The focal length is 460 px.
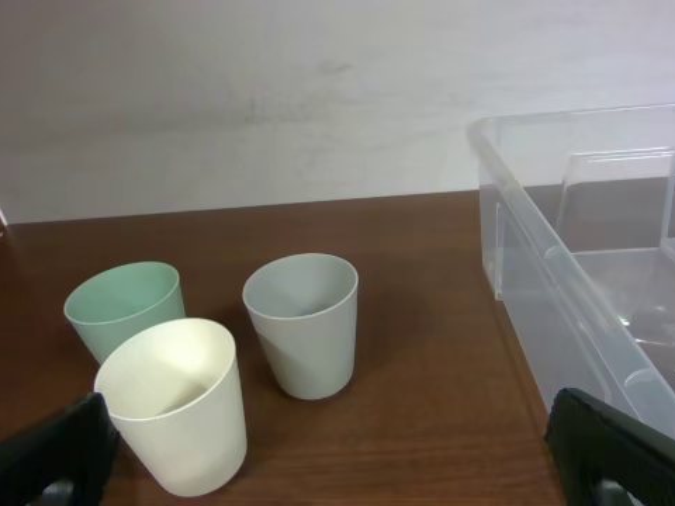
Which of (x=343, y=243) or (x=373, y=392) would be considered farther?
(x=343, y=243)

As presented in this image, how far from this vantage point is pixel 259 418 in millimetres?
317

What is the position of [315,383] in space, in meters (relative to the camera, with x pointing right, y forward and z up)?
(-0.015, 0.308, -0.088)

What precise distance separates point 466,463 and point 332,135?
0.429 m

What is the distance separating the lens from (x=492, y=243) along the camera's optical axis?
1.264 feet

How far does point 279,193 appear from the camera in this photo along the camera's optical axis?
63.3cm

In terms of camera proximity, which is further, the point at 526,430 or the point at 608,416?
the point at 526,430

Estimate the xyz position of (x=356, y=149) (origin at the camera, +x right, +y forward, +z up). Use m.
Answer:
(0.024, 0.596, 0.135)

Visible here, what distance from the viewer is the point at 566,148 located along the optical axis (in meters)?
0.408

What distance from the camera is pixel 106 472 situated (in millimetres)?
93

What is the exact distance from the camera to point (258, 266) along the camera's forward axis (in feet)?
1.635

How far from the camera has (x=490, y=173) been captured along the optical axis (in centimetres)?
32.8

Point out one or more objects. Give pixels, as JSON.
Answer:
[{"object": "cream cup", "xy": [173, 401]}]

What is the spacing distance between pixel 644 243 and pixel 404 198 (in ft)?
0.913

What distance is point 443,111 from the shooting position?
0.566m

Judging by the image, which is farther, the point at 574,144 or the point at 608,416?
the point at 574,144

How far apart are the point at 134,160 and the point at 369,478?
0.528 m

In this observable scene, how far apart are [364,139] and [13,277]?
0.459m
